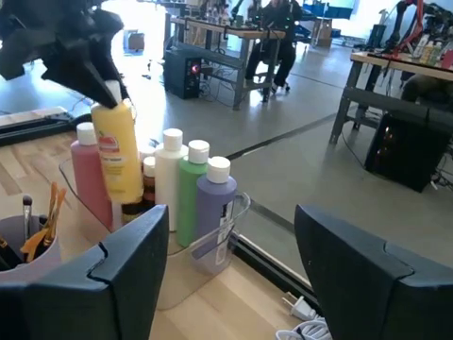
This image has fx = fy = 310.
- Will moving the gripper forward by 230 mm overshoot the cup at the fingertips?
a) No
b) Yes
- b) Yes
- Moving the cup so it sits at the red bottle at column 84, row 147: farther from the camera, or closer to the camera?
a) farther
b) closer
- a) farther
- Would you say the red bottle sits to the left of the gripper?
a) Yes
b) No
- a) Yes
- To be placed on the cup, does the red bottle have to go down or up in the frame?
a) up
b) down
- b) down
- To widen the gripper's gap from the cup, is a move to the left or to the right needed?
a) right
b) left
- a) right
